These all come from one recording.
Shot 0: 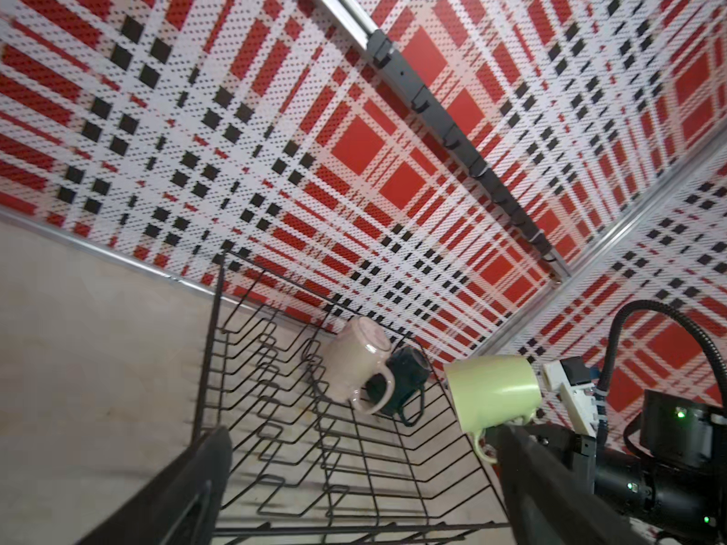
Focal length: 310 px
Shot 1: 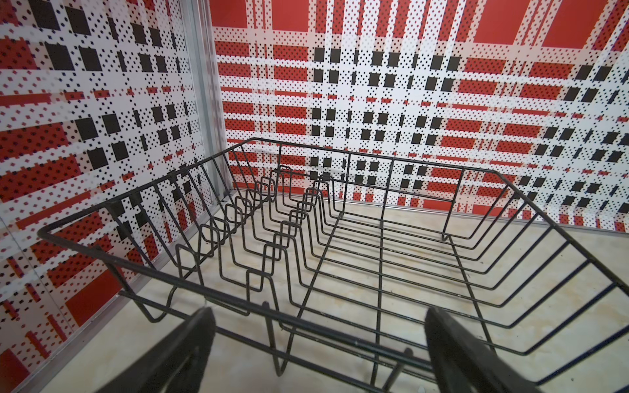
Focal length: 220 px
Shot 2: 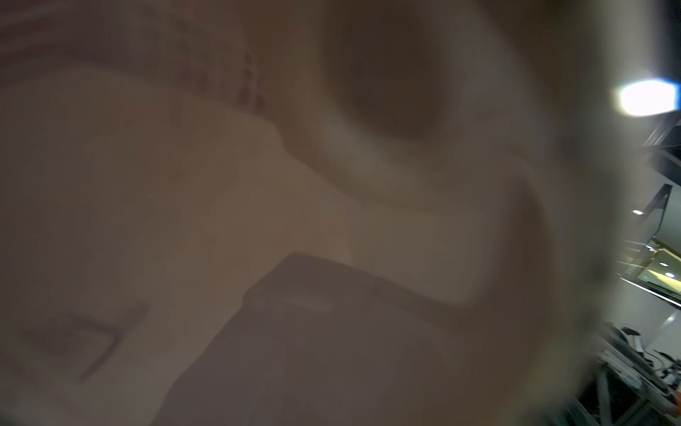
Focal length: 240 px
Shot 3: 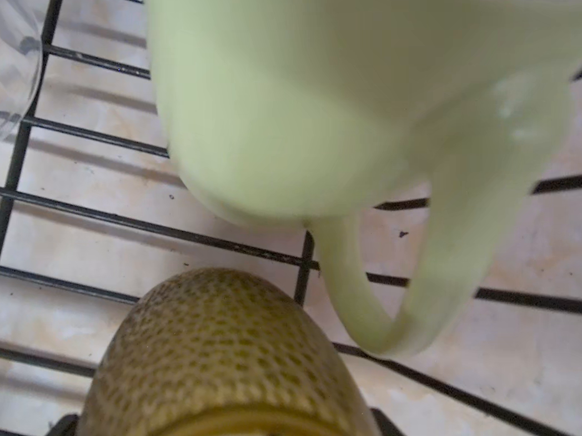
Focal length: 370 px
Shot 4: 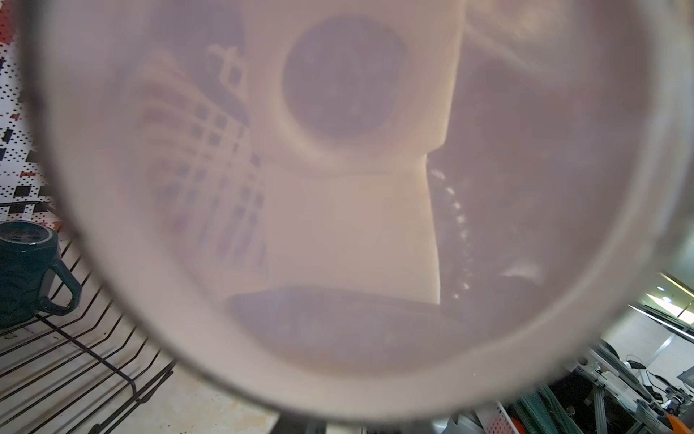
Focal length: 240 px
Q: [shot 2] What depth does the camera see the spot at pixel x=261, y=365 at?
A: 2.9 inches.
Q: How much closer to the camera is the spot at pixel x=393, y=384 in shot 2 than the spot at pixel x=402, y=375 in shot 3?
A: 3.7 inches.
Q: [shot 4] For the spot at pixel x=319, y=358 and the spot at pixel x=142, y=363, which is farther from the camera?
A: The spot at pixel x=142, y=363.
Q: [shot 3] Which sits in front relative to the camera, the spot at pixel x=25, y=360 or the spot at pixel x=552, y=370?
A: The spot at pixel x=25, y=360.
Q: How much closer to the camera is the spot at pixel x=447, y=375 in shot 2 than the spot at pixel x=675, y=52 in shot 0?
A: 18.5 inches.
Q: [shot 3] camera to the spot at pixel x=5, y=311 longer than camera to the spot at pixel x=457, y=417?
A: No.
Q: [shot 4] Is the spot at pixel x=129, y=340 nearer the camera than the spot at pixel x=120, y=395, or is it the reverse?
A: The spot at pixel x=120, y=395.
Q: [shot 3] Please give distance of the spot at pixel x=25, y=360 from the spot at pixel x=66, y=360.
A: 0.6 inches.
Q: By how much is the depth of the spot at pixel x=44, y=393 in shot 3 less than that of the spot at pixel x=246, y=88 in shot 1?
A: 13.0 inches.
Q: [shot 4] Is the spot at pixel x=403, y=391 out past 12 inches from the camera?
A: No.
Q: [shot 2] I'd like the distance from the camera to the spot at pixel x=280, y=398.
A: 2.8 inches.
